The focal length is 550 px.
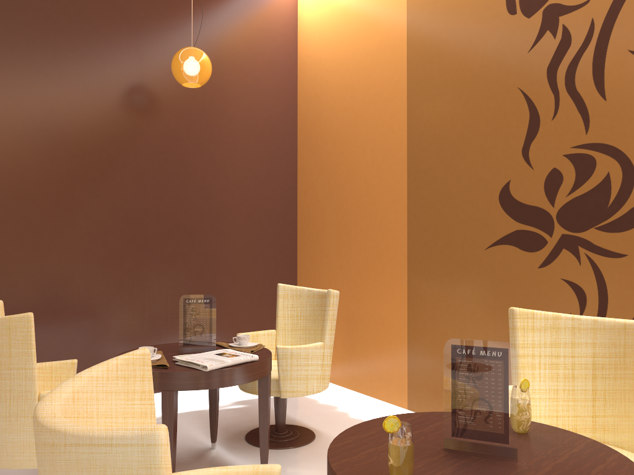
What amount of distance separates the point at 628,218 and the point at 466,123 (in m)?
1.22

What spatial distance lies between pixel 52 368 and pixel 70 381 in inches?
76.2

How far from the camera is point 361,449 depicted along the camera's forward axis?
1.66 m

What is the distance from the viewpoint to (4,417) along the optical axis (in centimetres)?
229

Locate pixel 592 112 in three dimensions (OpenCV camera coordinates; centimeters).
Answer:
(145, -66, 290)

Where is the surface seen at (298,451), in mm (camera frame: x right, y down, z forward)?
(-115, 1351, 3459)

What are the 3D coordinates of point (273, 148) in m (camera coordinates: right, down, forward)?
(-0.41, -0.84, 5.16)

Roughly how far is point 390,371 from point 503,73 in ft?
7.39

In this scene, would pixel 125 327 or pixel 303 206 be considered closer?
pixel 125 327

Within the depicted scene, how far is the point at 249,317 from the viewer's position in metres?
4.99

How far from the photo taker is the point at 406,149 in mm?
4059

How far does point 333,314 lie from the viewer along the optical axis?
3.59 metres

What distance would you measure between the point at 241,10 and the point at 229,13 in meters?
0.13

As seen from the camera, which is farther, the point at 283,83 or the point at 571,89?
the point at 283,83

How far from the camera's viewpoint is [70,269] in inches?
160

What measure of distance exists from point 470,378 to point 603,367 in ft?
3.49

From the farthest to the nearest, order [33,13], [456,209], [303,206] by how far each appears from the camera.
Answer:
[303,206] → [33,13] → [456,209]

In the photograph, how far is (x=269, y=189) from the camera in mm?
5129

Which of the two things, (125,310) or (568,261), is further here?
(125,310)

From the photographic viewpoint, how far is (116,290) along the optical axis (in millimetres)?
4281

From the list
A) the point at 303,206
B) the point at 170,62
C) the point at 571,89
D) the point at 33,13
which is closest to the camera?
the point at 571,89

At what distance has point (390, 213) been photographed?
4.19 metres

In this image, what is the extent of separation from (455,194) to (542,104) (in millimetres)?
799
